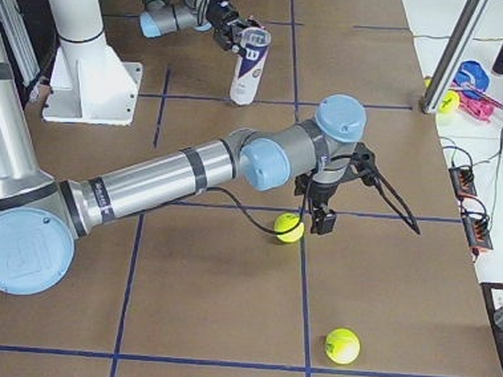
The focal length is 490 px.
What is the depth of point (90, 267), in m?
1.142
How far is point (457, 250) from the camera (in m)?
1.168
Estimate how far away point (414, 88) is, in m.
1.502
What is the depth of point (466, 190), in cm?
136.7
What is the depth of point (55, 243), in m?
0.611
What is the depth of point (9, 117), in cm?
59.7
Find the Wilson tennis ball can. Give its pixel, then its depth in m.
(255, 40), 1.291 m
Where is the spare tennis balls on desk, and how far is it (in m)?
(449, 104), 1.552 m
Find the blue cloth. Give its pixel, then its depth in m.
(471, 77), 1.670 m
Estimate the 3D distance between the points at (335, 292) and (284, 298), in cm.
11.6
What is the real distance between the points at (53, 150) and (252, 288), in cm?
67.1
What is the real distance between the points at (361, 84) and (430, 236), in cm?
56.5
